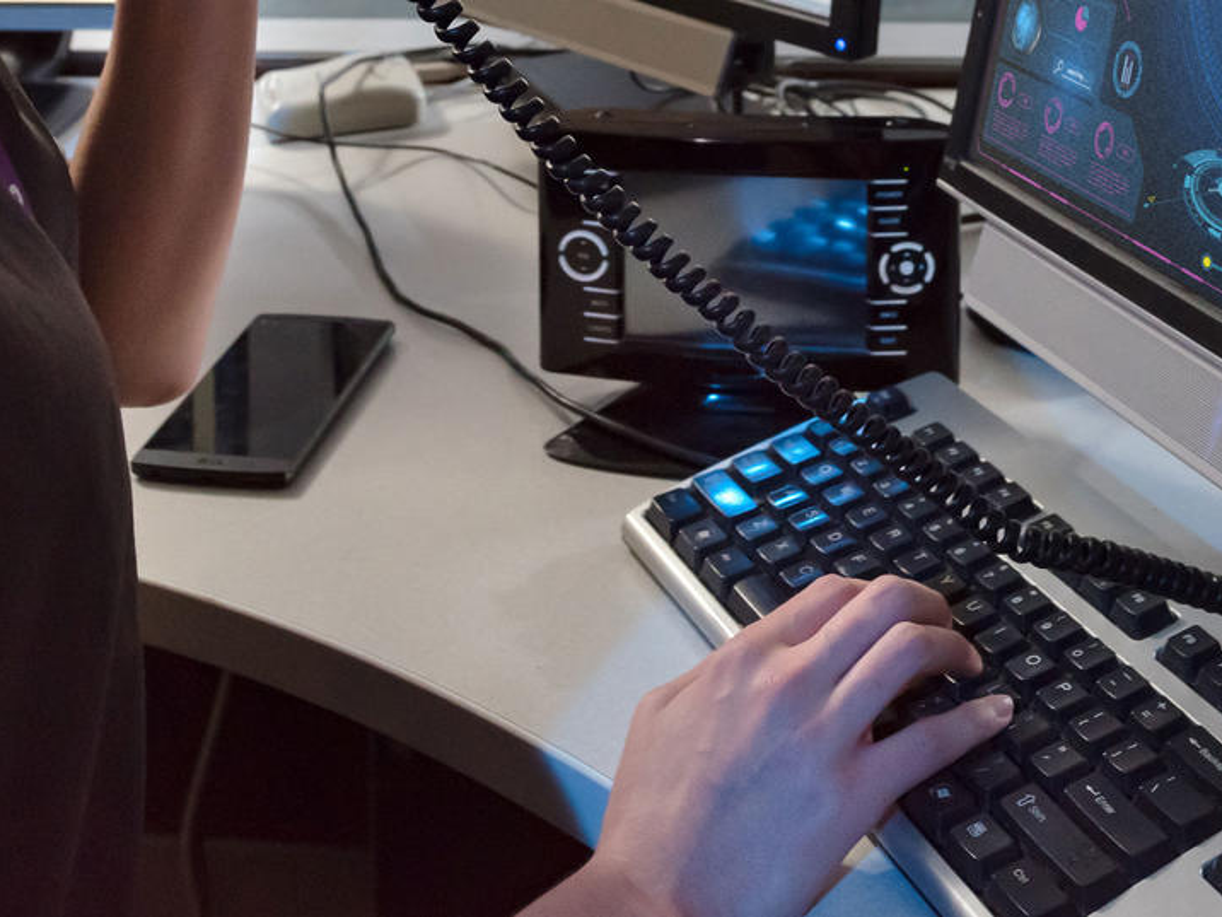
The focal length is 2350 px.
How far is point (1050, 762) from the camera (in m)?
0.846
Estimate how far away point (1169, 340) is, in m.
1.017
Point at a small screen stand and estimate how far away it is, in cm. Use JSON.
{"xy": [676, 424], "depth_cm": 118.4}
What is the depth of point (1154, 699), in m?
0.881
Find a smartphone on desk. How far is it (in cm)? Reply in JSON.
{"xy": [267, 403], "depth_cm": 118.6}
